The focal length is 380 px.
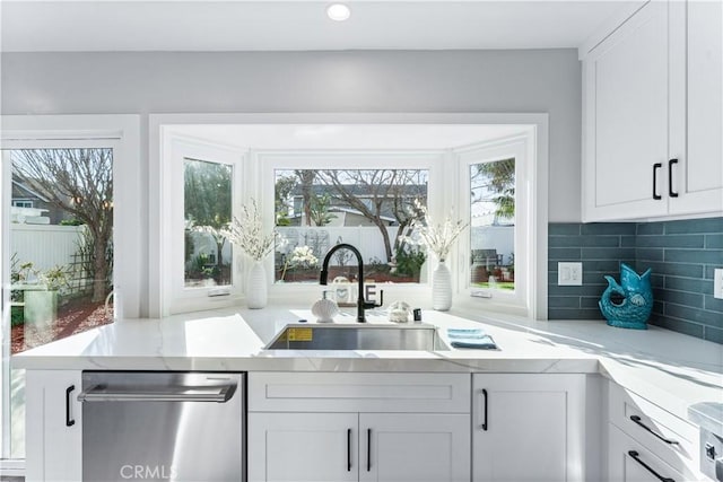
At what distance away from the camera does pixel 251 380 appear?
1.38 m

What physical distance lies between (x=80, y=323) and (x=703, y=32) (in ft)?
9.70

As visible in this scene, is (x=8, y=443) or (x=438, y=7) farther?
(x=8, y=443)

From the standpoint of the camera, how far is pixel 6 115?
6.36ft

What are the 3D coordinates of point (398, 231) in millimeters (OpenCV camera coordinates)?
(229, -56, 2373)

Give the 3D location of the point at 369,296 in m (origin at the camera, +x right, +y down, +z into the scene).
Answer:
(0.05, 0.32, 2.20)

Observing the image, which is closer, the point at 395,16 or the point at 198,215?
the point at 395,16

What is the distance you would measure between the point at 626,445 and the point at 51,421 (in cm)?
201

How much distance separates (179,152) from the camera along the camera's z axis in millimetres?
2061

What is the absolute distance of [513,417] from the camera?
4.47 ft

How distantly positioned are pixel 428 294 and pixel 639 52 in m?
1.50

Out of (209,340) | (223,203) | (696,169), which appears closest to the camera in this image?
(696,169)

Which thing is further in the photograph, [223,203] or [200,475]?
[223,203]

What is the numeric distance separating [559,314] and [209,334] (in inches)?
67.0

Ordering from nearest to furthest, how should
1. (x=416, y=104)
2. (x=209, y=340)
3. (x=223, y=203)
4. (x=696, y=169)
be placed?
(x=696, y=169) < (x=209, y=340) < (x=416, y=104) < (x=223, y=203)

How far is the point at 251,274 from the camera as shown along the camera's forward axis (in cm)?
223

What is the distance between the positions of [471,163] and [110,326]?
207cm

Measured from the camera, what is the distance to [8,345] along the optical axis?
6.72 feet

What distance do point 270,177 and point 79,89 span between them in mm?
1049

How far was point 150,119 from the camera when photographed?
6.37 feet

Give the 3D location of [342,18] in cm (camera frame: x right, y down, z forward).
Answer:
(-8, -98, 167)

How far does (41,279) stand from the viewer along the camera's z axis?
2.04 metres

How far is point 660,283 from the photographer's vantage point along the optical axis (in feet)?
5.85
